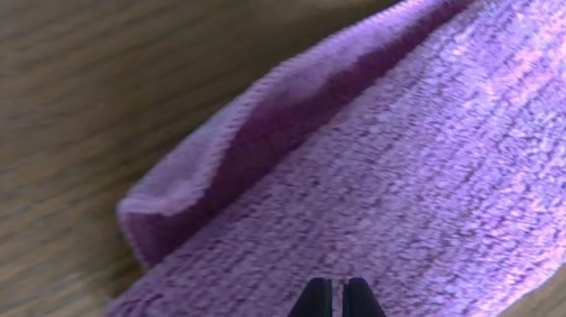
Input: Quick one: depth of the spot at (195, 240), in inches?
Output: 4.7 inches
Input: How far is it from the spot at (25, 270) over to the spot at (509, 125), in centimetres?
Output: 15.3 centimetres
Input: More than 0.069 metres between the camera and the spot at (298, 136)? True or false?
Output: true
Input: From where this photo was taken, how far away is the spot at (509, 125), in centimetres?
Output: 12.5 centimetres
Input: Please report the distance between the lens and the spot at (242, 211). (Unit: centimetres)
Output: 12.0 centimetres
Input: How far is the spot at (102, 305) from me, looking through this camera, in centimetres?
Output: 13.7 centimetres
